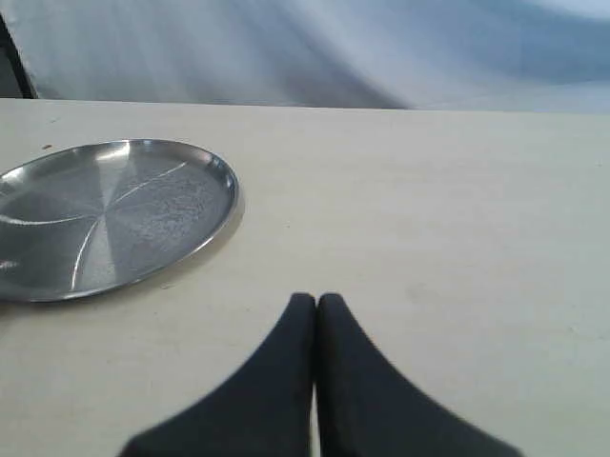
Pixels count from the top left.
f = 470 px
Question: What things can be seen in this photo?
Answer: A round, shiny metal tray, a pale tabletop, a dark gripper and a blurry whitish-blue background are in view.

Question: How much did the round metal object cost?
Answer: Can't tell from the photo.

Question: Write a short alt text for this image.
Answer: A gripper's view of a pale tabletop with a shiny round metal tray on the left.

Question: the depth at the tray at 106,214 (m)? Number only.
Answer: 0.469

